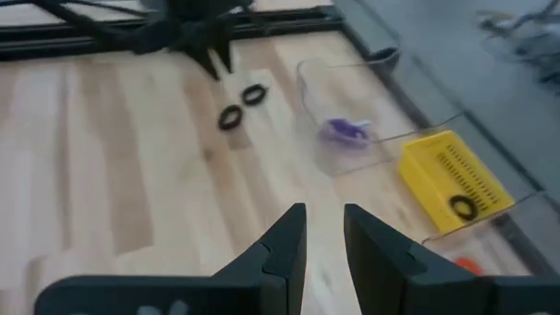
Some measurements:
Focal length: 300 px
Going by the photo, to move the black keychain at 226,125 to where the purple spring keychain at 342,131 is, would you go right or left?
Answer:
right
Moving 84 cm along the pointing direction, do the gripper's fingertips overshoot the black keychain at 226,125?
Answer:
yes
